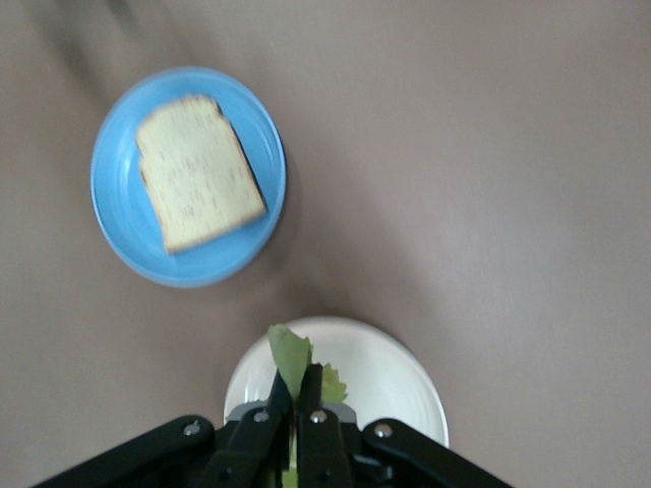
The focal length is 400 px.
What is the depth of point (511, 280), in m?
0.33
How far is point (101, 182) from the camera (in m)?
0.38
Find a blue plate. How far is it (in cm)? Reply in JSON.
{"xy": [125, 214], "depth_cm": 37.7}
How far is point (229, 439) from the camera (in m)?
0.11
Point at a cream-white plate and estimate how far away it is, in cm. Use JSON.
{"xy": [390, 385], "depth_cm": 34.3}
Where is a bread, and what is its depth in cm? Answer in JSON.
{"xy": [195, 172], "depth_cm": 35.6}
